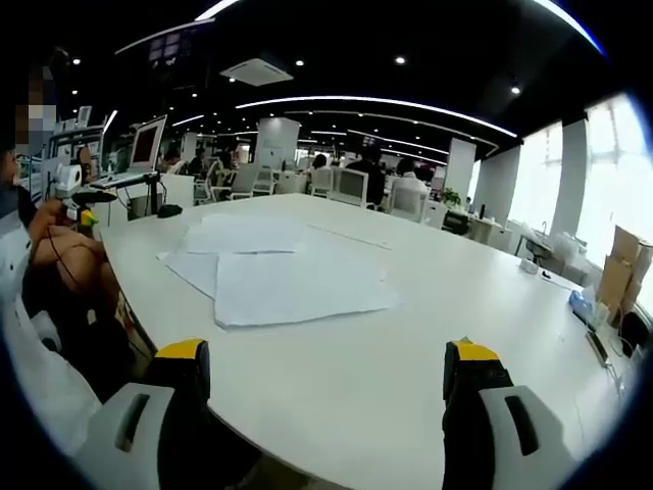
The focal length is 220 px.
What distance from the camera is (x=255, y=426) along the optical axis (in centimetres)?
12.9

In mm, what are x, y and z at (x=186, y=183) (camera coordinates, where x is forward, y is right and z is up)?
(1855, -1493, 684)

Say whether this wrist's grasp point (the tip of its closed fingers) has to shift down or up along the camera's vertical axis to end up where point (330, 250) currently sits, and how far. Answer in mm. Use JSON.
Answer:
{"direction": "up", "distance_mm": 48}

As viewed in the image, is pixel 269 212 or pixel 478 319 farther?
pixel 269 212

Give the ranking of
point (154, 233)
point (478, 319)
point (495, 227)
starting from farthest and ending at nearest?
point (495, 227) → point (154, 233) → point (478, 319)

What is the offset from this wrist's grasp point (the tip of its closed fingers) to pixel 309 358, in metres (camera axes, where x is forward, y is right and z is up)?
(0.089, -0.030, -0.069)

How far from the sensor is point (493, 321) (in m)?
0.310

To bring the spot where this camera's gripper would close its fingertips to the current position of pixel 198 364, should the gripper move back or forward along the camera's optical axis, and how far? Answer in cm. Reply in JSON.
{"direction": "back", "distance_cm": 5.5}

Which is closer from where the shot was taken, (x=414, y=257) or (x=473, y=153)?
(x=414, y=257)

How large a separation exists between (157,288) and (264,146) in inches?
225.65

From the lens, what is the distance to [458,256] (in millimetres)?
649

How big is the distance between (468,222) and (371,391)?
3.446m

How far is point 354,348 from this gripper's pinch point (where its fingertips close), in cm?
13.4

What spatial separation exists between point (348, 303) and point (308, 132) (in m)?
6.017

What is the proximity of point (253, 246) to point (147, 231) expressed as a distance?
1.128ft

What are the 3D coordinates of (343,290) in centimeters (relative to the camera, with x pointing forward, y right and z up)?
(36.2, 2.8, -7.3)

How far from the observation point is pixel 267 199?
1.021 metres

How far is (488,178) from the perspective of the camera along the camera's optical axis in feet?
14.231

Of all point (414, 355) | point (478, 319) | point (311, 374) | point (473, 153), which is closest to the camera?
point (311, 374)

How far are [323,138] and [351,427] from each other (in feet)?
19.551

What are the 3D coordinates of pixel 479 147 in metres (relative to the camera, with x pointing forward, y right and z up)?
(4.282, 4.139, 2.723)

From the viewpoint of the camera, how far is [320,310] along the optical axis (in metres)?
0.300

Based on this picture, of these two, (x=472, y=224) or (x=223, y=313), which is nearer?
(x=223, y=313)

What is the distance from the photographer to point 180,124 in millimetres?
4446

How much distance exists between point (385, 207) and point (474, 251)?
1.886 metres

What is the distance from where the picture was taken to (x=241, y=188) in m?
2.318

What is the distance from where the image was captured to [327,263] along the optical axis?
45.2 centimetres
